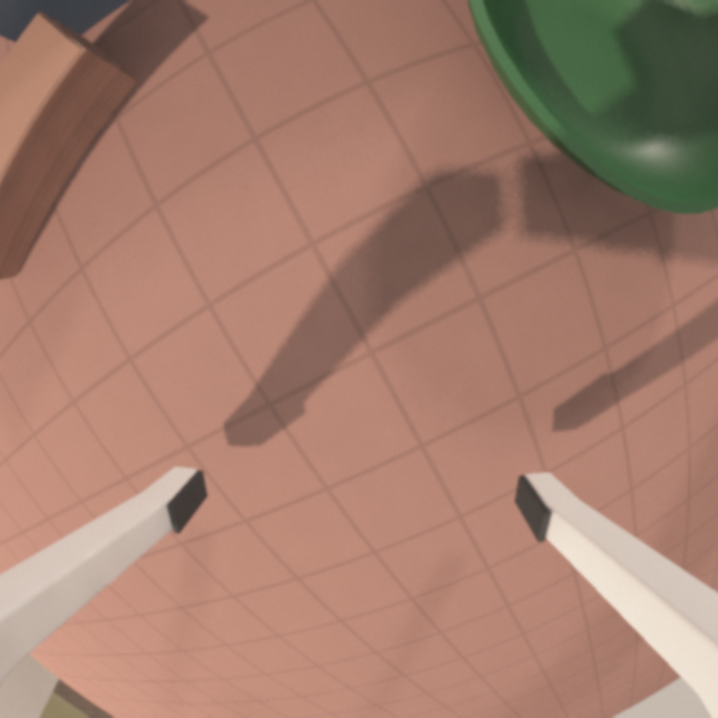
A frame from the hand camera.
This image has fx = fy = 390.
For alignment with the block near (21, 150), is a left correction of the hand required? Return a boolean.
true
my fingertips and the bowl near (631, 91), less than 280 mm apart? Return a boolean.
true
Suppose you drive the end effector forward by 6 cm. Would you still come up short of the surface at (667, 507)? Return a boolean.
false
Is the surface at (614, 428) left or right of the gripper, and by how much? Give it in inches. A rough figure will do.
4 to the right
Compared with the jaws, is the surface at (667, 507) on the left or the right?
right
